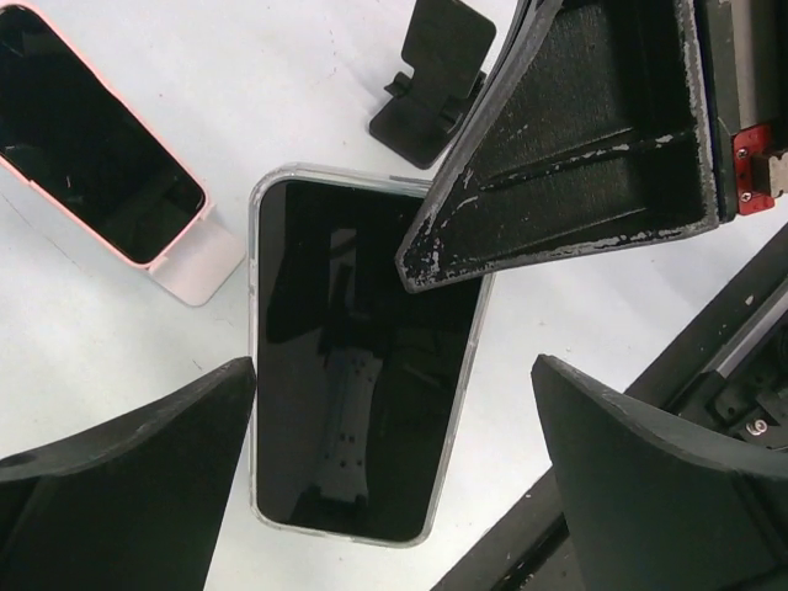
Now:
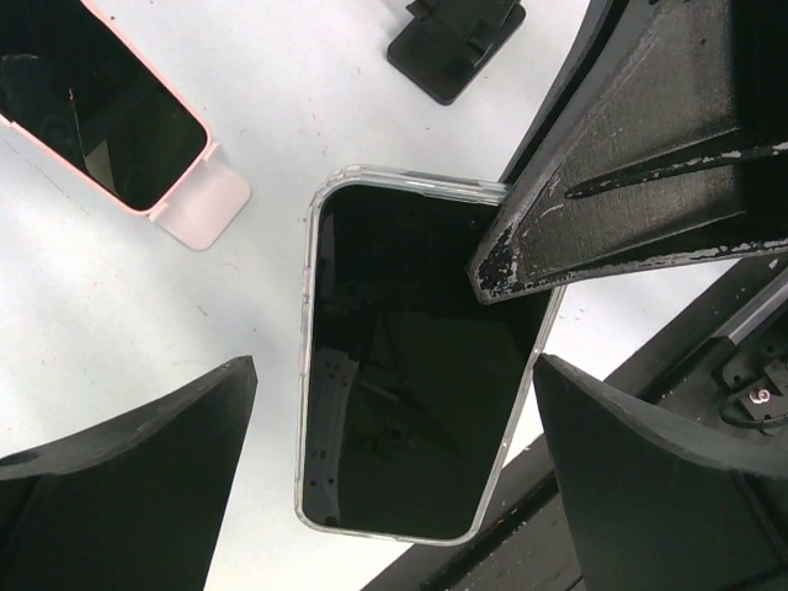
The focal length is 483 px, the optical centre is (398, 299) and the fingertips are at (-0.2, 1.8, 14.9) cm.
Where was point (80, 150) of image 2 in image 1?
[89, 207]
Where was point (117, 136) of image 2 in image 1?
[124, 195]
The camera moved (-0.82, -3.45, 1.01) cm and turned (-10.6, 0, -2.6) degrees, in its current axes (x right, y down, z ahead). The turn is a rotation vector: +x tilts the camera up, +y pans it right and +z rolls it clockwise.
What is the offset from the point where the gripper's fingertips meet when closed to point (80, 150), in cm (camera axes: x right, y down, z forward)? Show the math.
Match in image 1: (89, 207)
Lens distortion: small
Without the rotation = (89, 207) rotated by (10.6, 0, 2.6) degrees = (78, 95)
Shift in y = 95 - 150 = -55 px
Pixels from centre = 95 - 299 = -204 px
Depth = (focal length · move down - pixels from centre · move ahead) / shift = (483 · (-3.45) - (-204) · 1.01) / (-55) = (-1666.35 - (-206.04)) / (-55) = -1460.31 / (-55) = 26.6 cm
Right of the camera ≈ -17.8 cm
Down from the camera ≈ -8.3 cm
Offset = (right, down, depth) - fingertips = (-17.8, -8.3, 26.6) - (-0.2, 1.8, 14.9) = (-17.6, -10.1, 11.7) cm
Between the fingers? no
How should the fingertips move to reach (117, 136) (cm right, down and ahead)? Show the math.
Match in image 1: (124, 195)
Lens distortion: small
Without the rotation = (124, 195) rotated by (10.6, 0, 2.6) degrees = (114, 83)
Shift in y = 83 - 136 = -53 px
Pixels from centre = 83 - 299 = -216 px
Depth = (focal length · move down - pixels from centre · move ahead) / shift = (483 · (-3.45) - (-216) · 1.01) / (-53) = (-1666.35 - (-218.16)) / (-53) = -1448.19 / (-53) = 27.3 cm
Right of the camera ≈ -16.0 cm
Down from the camera ≈ -9.4 cm
Offset = (right, down, depth) - fingertips = (-16.0, -9.4, 27.3) - (-0.2, 1.8, 14.9) = (-15.8, -11.2, 12.4) cm
Between the fingers? no
